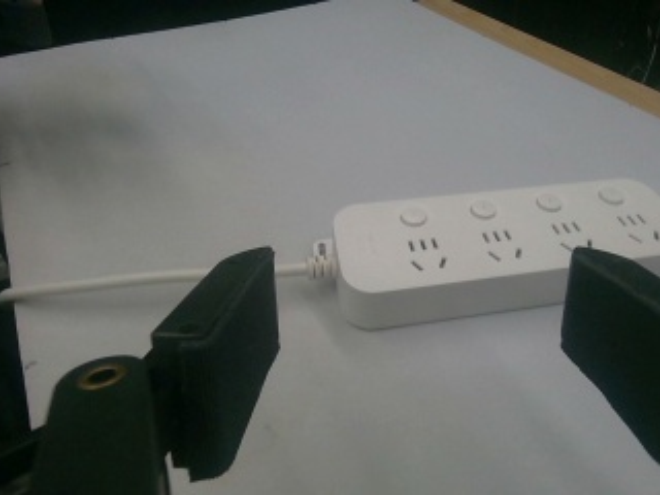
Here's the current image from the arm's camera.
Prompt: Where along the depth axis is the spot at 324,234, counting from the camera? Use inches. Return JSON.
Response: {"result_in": 11.5}

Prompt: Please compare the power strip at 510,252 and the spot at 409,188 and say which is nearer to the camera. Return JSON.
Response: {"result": "power strip at 510,252"}

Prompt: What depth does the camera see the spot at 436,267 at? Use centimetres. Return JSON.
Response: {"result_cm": 22.5}

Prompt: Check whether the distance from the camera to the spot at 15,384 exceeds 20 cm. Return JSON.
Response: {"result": true}

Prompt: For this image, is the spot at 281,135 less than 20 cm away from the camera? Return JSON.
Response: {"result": false}

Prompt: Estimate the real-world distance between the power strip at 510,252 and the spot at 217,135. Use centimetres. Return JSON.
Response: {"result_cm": 25.5}

